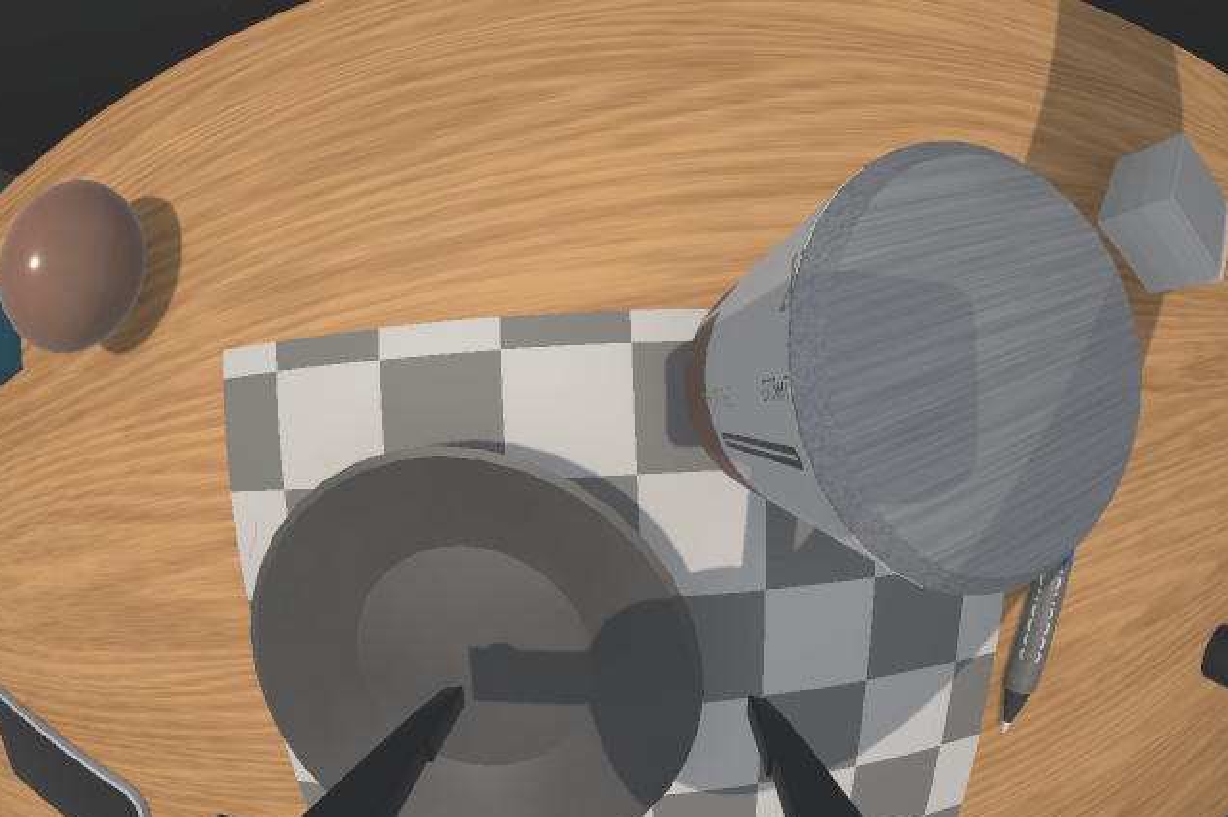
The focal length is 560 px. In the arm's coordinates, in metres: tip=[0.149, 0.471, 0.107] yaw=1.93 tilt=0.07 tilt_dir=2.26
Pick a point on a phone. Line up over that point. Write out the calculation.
Phone: pixel (104, 779)
Where the gripper would land: (603, 652)
Gap right in the picture ≈ -0.279 m
Gap up in the picture ≈ -0.113 m
Picture right, in the arm's axes = (cos(yaw), sin(yaw)) = (cos(1.93), sin(1.93)) = (-0.352, 0.936)
Picture up, in the arm's axes = (-sin(yaw), cos(yaw)) = (-0.936, -0.352)
Move = gap right × picture right + gap up × picture up = -0.279 × (-0.352, 0.936) + (-0.113) × (-0.936, -0.352) = (0.204, -0.221) m
Goal = tip + move = (0.149, 0.471) + (0.204, -0.221) = (0.353, 0.250) m
Distance to move = √(0.204² + (-0.221)²) = 0.301 m
Lined up before moving (within 0.02 m)? 0.301 ≥ 0.02, so no
